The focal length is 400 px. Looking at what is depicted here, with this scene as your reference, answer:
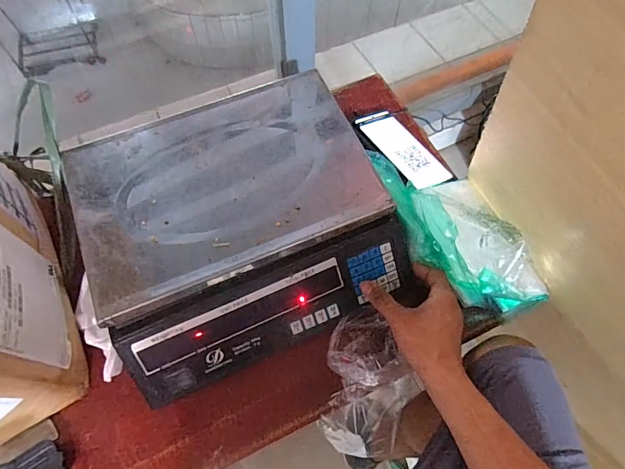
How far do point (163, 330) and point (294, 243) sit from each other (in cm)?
16.8

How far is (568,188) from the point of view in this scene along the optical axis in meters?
0.396

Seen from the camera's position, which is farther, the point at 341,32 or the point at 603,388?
the point at 341,32

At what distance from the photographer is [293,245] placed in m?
0.446

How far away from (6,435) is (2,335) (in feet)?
0.529

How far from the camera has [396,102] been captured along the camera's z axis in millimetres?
682

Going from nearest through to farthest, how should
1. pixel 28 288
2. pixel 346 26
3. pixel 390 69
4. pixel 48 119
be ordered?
pixel 28 288, pixel 48 119, pixel 390 69, pixel 346 26

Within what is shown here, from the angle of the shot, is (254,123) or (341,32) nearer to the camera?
(254,123)

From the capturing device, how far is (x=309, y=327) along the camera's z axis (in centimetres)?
48.2

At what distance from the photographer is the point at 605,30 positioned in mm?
282

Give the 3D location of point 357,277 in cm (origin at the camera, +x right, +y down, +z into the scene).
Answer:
(5.4, 5.1, 48.1)

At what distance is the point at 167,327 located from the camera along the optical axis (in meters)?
0.431

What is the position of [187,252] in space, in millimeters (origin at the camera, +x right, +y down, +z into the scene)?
(-135, 19, 436)

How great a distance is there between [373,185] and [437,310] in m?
0.159

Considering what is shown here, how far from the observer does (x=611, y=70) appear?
0.292 meters

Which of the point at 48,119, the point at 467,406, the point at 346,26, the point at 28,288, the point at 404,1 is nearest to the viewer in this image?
the point at 467,406

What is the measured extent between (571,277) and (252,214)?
376mm

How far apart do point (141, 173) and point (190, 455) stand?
325mm

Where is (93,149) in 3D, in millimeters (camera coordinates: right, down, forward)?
(-268, -103, 494)

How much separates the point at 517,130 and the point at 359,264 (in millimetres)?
225

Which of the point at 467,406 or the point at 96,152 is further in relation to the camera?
the point at 96,152

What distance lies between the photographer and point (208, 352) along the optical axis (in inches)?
17.81

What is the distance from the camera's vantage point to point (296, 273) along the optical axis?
45.5 cm
